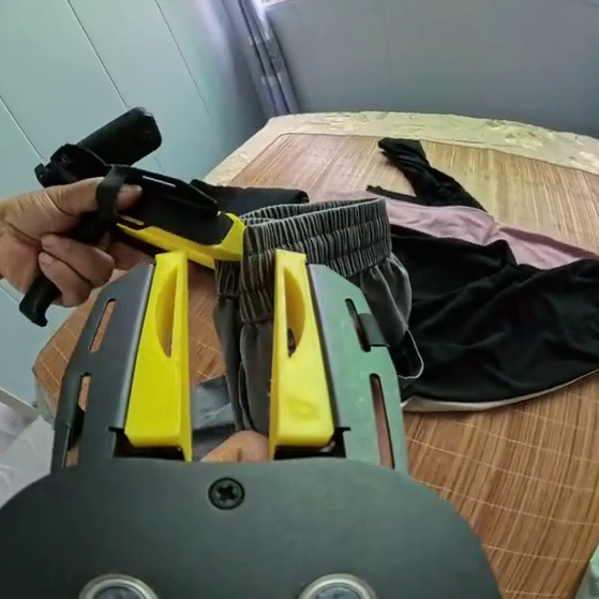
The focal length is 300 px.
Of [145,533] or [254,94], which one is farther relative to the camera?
[254,94]

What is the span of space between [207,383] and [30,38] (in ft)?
6.24

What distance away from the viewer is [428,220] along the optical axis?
83.8cm

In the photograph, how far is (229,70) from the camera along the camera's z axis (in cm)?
200.6

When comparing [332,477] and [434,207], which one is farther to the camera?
[434,207]

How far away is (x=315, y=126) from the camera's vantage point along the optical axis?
1.45 meters

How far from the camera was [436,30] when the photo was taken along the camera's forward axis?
1.42 meters

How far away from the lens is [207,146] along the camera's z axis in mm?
2092

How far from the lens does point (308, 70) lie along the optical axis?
6.653 feet

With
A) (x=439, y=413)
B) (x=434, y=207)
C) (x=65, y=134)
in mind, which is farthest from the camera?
(x=65, y=134)

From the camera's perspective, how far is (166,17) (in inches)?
53.06

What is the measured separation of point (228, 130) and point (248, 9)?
106.4 cm

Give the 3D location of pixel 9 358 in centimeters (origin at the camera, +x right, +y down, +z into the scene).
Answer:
(-155.6, 38.6, 112.1)

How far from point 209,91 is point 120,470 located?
8.453 feet

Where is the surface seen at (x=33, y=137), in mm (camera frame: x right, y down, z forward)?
(-1348, -836, 988)

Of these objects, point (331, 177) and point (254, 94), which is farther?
point (254, 94)

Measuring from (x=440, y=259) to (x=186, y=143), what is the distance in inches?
77.64

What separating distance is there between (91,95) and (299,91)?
1.71 meters

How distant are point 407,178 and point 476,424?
0.84 meters

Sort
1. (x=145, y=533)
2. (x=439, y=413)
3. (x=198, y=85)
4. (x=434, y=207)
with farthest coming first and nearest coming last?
(x=198, y=85) → (x=434, y=207) → (x=439, y=413) → (x=145, y=533)

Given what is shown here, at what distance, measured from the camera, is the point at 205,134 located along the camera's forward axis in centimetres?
203.6

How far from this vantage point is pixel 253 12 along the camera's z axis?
1.66 metres

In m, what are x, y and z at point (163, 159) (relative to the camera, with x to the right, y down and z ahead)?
(-0.920, -0.979, 1.786)
